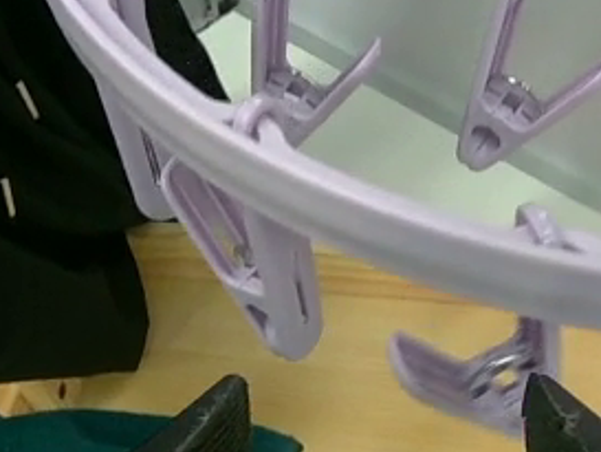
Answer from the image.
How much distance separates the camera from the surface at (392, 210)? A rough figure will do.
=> ~14 centimeters.
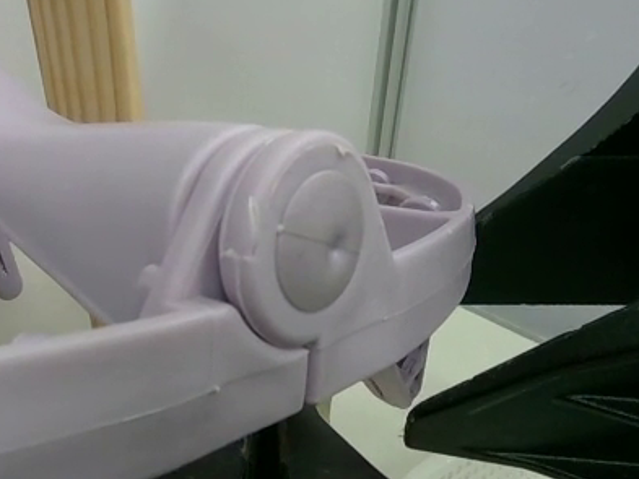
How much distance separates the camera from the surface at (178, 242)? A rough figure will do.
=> ~8 centimeters.
